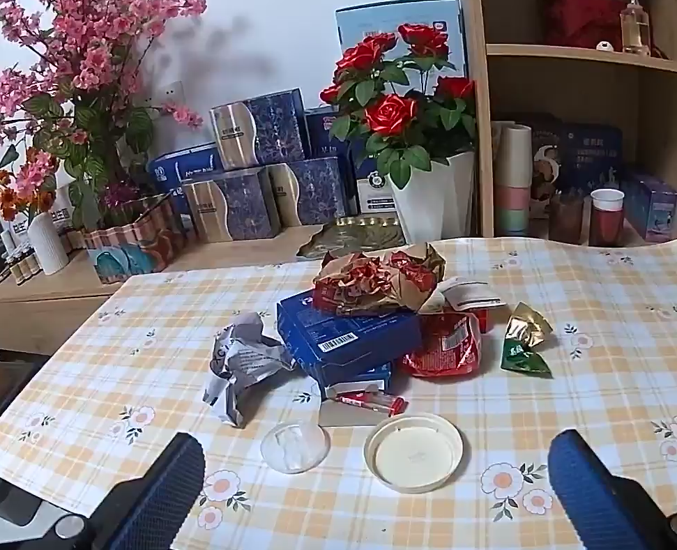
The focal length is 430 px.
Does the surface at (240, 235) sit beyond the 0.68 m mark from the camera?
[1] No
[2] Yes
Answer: [2]
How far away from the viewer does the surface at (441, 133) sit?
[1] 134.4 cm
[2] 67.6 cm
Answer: [2]
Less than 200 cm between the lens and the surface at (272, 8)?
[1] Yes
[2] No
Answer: [1]
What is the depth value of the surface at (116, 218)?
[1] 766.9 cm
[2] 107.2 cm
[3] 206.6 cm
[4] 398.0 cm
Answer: [2]
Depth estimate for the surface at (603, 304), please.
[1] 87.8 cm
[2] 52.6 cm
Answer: [2]
